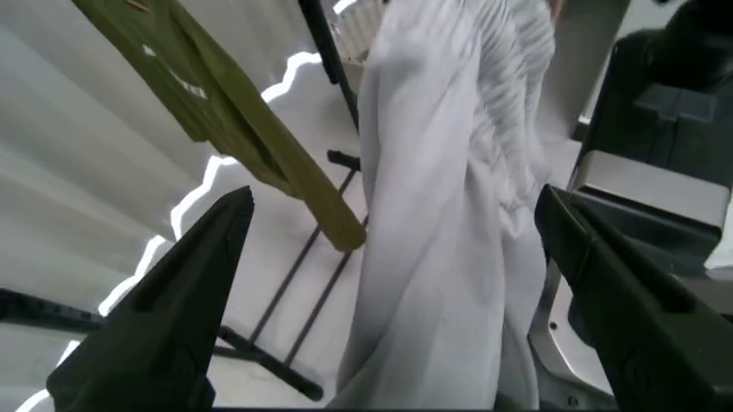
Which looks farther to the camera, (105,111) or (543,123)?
(543,123)

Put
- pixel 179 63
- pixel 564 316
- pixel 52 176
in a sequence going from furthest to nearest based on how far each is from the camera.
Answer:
pixel 52 176, pixel 179 63, pixel 564 316

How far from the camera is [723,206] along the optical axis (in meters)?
0.382

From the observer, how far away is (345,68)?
3.283ft

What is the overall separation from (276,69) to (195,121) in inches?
45.63

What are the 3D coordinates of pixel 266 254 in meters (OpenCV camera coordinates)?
(-0.345, 0.165, 1.317)

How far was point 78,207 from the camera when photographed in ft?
3.747

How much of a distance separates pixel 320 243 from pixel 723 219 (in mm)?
1050

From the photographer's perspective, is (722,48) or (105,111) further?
(105,111)

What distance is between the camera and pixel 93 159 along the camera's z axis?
3.667ft

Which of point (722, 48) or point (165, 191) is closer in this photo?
point (722, 48)

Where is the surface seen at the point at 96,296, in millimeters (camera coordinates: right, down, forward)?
(-950, 316, 1306)

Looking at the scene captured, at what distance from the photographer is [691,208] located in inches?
15.16

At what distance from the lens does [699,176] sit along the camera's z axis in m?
0.400

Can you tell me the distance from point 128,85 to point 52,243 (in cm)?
53.7

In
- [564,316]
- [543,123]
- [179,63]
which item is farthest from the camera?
[543,123]

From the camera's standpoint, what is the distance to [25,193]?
1.014 metres

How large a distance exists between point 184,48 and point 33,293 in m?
1.089

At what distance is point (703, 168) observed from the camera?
0.402 metres

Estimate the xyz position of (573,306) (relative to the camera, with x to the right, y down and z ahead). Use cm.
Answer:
(21.3, 10.0, 37.6)

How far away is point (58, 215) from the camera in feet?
3.635

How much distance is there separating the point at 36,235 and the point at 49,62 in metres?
0.498
